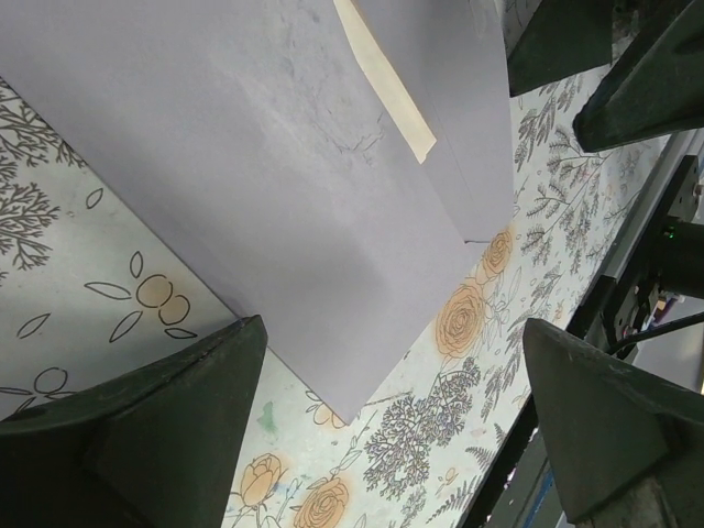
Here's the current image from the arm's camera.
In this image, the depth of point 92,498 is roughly 70 millimeters.
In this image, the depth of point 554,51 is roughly 205 millimeters.
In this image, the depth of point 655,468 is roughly 68 millimeters.
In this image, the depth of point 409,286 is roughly 201 millimeters.
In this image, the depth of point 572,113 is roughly 264 millimeters.
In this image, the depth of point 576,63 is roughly 208 millimeters.
